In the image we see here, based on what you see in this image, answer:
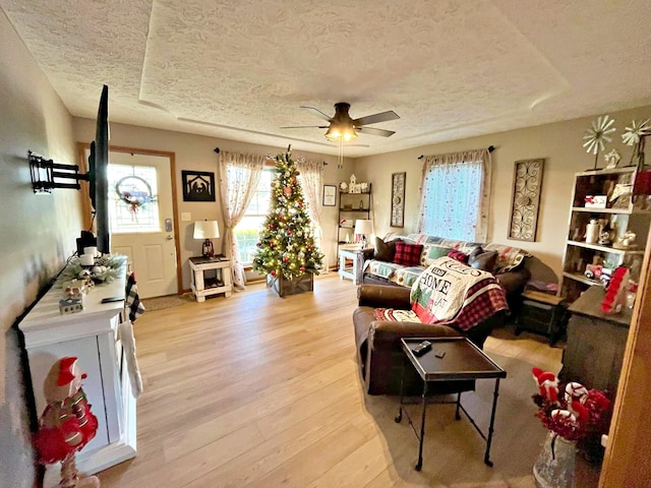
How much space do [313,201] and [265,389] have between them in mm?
3849

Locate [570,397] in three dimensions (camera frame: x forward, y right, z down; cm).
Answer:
(142, 127, 80)

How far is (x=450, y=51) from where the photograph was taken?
1.82m

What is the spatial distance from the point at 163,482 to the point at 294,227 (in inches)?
130

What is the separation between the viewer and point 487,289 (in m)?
1.93

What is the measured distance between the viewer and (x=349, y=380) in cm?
233

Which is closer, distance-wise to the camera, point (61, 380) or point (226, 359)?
point (61, 380)

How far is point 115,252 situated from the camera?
12.3ft

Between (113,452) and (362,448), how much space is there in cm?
145

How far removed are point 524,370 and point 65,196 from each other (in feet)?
15.0

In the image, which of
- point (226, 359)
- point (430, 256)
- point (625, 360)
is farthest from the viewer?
point (430, 256)

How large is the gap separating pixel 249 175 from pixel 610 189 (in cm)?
454

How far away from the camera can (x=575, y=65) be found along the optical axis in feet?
6.36

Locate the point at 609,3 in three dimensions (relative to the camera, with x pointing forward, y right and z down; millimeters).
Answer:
(1328, 1387, -1173)

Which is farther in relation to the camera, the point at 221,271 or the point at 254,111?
the point at 221,271

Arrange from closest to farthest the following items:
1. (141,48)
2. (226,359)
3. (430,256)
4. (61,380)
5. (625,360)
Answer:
1. (625,360)
2. (61,380)
3. (141,48)
4. (226,359)
5. (430,256)

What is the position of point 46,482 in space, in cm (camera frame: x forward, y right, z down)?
(134, -137, 117)

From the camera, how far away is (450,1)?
1357mm

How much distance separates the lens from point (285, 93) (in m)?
2.54

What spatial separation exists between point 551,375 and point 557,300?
1933 mm

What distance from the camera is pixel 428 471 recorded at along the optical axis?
5.08ft

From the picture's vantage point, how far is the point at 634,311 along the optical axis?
0.78 meters

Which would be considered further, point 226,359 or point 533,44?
point 226,359
